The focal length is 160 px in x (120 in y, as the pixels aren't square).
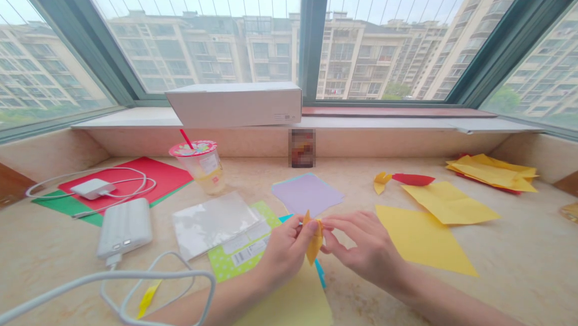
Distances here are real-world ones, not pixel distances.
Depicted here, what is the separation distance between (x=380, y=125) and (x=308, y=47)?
1.517 ft

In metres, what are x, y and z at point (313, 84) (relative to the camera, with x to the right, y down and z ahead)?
(0.102, -0.427, 0.627)

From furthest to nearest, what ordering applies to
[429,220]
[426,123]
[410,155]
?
[410,155] → [426,123] → [429,220]

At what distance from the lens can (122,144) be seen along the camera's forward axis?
0.58 m

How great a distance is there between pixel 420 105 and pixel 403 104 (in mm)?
81

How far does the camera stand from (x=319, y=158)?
0.62 m

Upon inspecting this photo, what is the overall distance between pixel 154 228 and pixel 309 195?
1.156 ft

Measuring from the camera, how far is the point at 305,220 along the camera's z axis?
270 mm

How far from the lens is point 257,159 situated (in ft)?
2.01

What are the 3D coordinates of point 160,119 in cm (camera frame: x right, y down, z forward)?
(-46.3, -21.0, 58.3)

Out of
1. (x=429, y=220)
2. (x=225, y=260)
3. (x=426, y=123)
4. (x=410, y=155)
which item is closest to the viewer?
(x=225, y=260)

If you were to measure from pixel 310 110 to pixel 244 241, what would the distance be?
2.216 ft

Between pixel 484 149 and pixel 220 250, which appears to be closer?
pixel 220 250

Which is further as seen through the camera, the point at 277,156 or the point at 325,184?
the point at 277,156

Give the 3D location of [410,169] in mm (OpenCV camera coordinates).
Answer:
(421, 32, 535)

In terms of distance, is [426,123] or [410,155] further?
[410,155]

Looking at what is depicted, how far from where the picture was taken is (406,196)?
41.8 centimetres

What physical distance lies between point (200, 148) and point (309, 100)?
541 mm

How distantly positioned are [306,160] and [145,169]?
543 mm

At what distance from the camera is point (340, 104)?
0.71 m

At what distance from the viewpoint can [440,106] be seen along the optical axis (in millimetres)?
704

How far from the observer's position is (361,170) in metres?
0.54

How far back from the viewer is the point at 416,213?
0.37 meters
